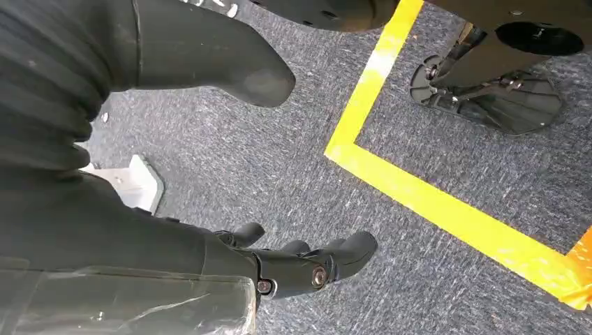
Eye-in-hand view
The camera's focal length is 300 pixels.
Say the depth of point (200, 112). It's about 106.1 centimetres away.
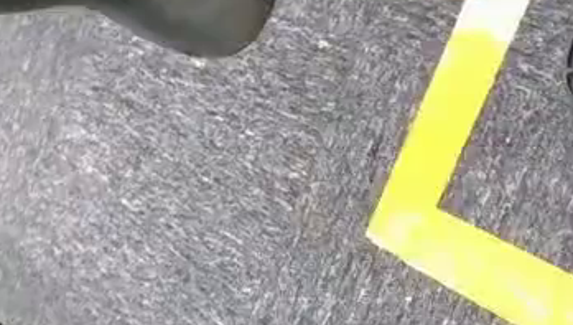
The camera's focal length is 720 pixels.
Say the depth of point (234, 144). It's about 85.0 centimetres away.
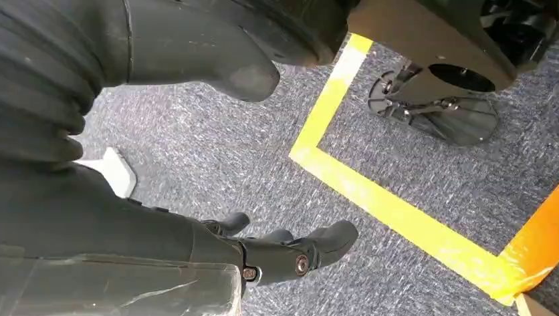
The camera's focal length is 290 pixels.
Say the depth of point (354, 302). It's about 59.6 centimetres away.
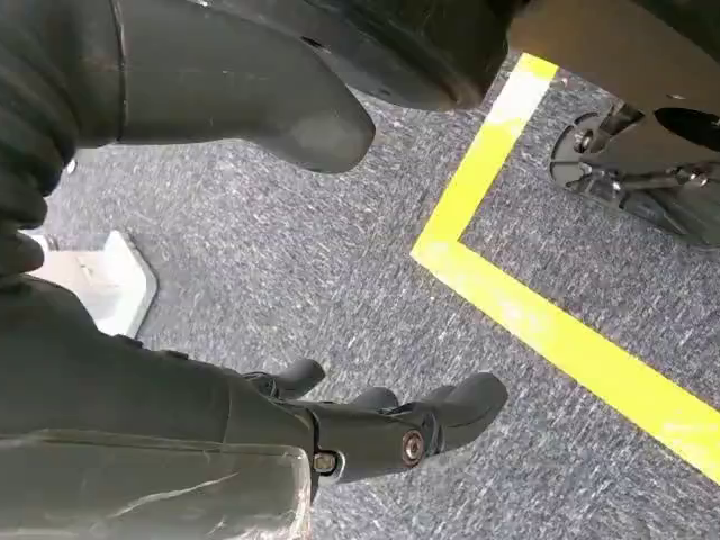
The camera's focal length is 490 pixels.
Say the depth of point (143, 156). It's about 132.7 centimetres away.
